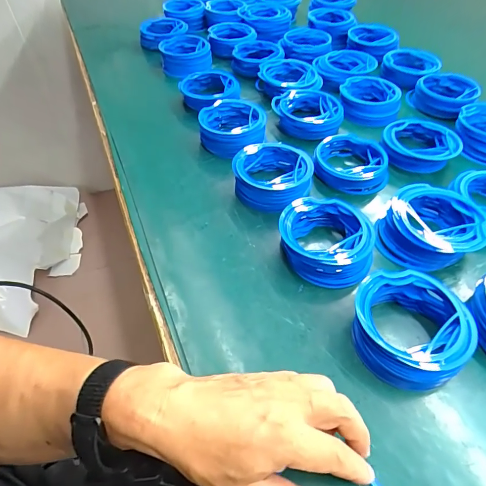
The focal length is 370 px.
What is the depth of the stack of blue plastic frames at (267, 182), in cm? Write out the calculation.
Endpoints: (232, 169), (313, 169)
True size ≈ 10.6 cm
Size in the image = 313 − 232 = 81 px
Depth = focal length × true size ÷ size in the image = 370 × 10.6 ÷ 81 = 48.4 cm
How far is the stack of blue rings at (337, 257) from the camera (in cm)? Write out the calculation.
Endpoints: (280, 241), (374, 241)
True size ≈ 10.4 cm
Size in the image = 374 − 280 = 94 px
Depth = focal length × true size ÷ size in the image = 370 × 10.4 ÷ 94 = 40.9 cm
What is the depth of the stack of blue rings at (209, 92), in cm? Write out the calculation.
Endpoints: (182, 97), (236, 79)
True size ≈ 9.7 cm
Size in the image = √((236 − 182)² + (97 − 79)²) = 57 px
Depth = focal length × true size ÷ size in the image = 370 × 9.7 ÷ 57 = 63.0 cm
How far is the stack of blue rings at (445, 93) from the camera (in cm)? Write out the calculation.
Endpoints: (409, 95), (480, 95)
True size ≈ 12.1 cm
Size in the image = 480 − 409 = 71 px
Depth = focal length × true size ÷ size in the image = 370 × 12.1 ÷ 71 = 63.1 cm
